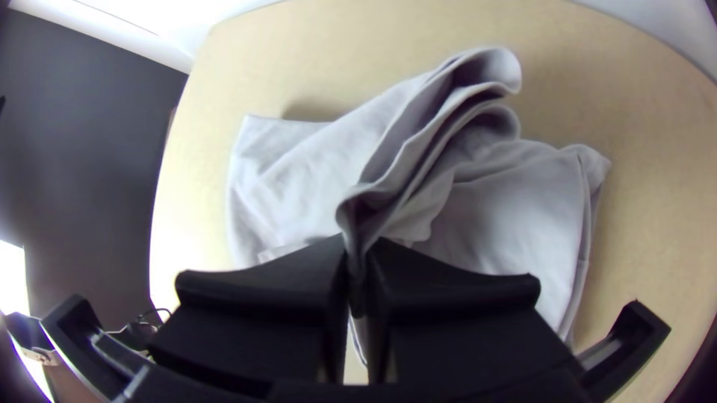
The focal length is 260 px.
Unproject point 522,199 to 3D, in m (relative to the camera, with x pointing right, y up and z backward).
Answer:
(0.108, -0.019, -0.142)

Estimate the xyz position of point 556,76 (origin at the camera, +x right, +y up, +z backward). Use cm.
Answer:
(16.0, 7.6, -15.0)

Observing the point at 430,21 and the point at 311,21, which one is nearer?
the point at 430,21

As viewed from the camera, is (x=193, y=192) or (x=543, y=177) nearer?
(x=543, y=177)

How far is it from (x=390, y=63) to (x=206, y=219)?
13.02 inches

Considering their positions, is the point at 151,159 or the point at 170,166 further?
the point at 151,159

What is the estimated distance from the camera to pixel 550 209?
132mm

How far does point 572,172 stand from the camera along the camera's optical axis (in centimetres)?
12.8

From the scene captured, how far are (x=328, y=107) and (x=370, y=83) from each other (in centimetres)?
4.9

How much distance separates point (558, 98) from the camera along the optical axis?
0.486 ft

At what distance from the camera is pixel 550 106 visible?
0.497 ft

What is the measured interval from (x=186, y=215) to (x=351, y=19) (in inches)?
15.90

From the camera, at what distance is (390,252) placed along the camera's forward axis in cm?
7.3

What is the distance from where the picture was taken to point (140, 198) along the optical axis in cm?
114.5

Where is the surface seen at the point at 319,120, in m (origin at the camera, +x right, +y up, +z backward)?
(-0.038, 0.050, -0.253)

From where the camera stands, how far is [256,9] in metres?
0.37

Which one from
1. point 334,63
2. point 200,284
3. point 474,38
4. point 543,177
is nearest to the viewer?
point 200,284

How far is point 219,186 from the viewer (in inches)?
12.78

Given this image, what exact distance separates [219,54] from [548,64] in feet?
1.67

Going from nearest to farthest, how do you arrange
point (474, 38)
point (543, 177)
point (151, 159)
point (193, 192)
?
point (543, 177)
point (474, 38)
point (193, 192)
point (151, 159)

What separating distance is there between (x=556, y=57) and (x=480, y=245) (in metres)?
0.17

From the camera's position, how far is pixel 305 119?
262mm

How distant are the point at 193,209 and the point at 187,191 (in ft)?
0.14
